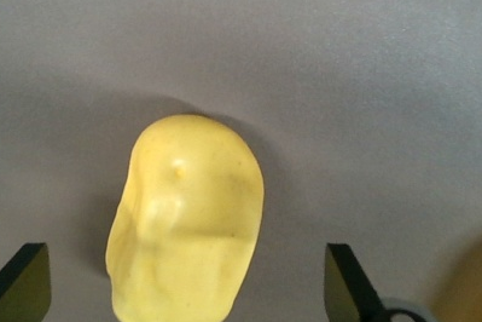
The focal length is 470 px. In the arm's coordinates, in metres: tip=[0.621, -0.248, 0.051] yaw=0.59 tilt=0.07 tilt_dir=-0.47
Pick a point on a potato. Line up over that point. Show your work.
Potato: pixel (187, 240)
Going straight down, the gripper lands at: (189, 252)
Gap right in the image ≈ -0.001 m
Gap up in the image ≈ 0.004 m
Image right, in the arm's axes = (cos(yaw), sin(yaw)) = (cos(0.59), sin(0.59)) = (0.831, 0.556)
Image up, in the arm's axes = (-sin(yaw), cos(yaw)) = (-0.556, 0.831)
Move = gap right × image right + gap up × image up = -0.001 × (0.831, 0.556) + 0.004 × (-0.556, 0.831) = (-0.003, 0.003) m
Target = tip + move = (0.621, -0.248) + (-0.003, 0.003) = (0.618, -0.245) m
Length of the move = √((-0.003)² + 0.003²) = 0.004 m
Already lined up (within 0.02 m)? 0.004 < 0.02, so yes
